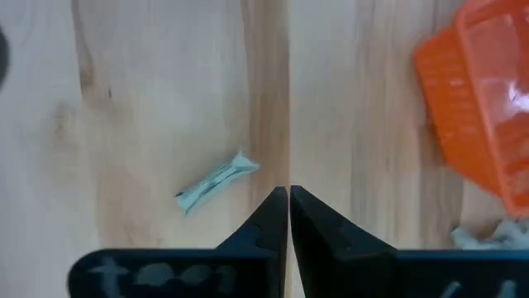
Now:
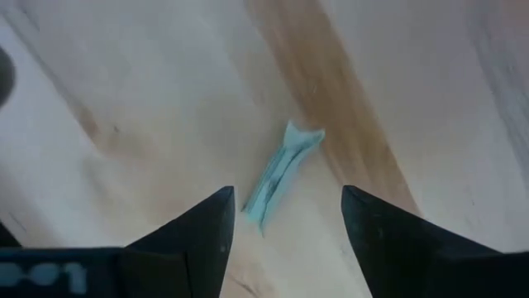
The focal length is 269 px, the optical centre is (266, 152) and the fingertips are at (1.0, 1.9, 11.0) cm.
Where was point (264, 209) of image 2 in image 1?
[196, 200]
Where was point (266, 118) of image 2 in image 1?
[227, 141]
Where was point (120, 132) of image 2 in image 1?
[111, 98]
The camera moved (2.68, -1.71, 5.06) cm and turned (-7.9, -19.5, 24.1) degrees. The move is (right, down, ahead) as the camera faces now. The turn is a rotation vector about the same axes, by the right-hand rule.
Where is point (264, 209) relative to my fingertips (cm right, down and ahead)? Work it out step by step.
Same point in image 1: (196, 200)
Lens distortion: small
With the camera's turn undone = (196, 200) rotated by (7.9, 19.5, -24.1) degrees = (304, 167)
Parallax in y = 167 − 209 = -42 px
Pixels from centre = 167 − 152 = 15 px
Depth = (focal length × move down − pixels from centre × move ahead) / parallax = (269 × (-1.71) − 15 × 5.06) / (-42) = (-459.99 − 75.9) / (-42) = -535.89 / (-42) = 12.8 cm
Right of the camera = (x − centre x) × depth / focal length = (264 − 266) × 12.8 / 269 = -0.1 cm
Down from the camera = (y − centre y) × depth / focal length = (209 − 152) × 12.8 / 269 = 2.7 cm
Offset = (right, down, depth) − fingertips = (-0.1, 2.7, 12.8) − (1.0, 1.9, 11.0) = (-1.1, 0.8, 1.8) cm
Would the fingertips close on that exact spot? maybe
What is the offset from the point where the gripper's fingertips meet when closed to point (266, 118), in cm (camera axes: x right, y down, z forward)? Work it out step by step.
Same point in image 1: (227, 141)
Lens distortion: small
With the camera's turn undone = (227, 141) rotated by (7.9, 19.5, -24.1) degrees = (308, 102)
Parallax in x = 308 − 266 = 42 px
Pixels from centre = 308 − 266 = 42 px
Depth = (focal length × move right − pixels from centre × move ahead) / parallax = (269 × 2.68 − 42 × 5.06) / 42 = (720.92 − 212.52) / 42 = 508.4 / 42 = 12.1 cm
Right of the camera = (x − centre x) × depth / focal length = (266 − 266) × 12.1 / 269 = 0.0 cm
Down from the camera = (y − centre y) × depth / focal length = (118 − 152) × 12.1 / 269 = -1.5 cm
Offset = (right, down, depth) − fingertips = (0.0, -1.5, 12.1) − (1.0, 1.9, 11.0) = (-1.0, -3.4, 1.1) cm
Would the fingertips close on that exact spot? no
